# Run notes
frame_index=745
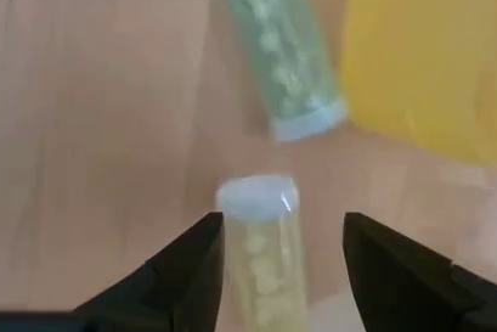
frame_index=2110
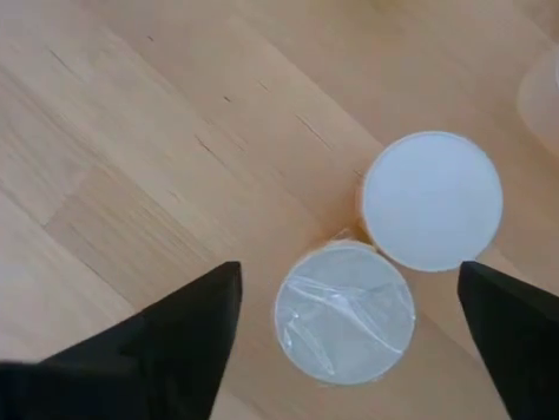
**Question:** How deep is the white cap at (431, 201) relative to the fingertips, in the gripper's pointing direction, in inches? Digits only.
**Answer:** 0.6

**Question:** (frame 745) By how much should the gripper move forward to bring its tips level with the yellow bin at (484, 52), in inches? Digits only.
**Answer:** 3.1

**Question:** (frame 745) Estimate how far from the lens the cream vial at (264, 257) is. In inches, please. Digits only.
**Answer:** 5.5

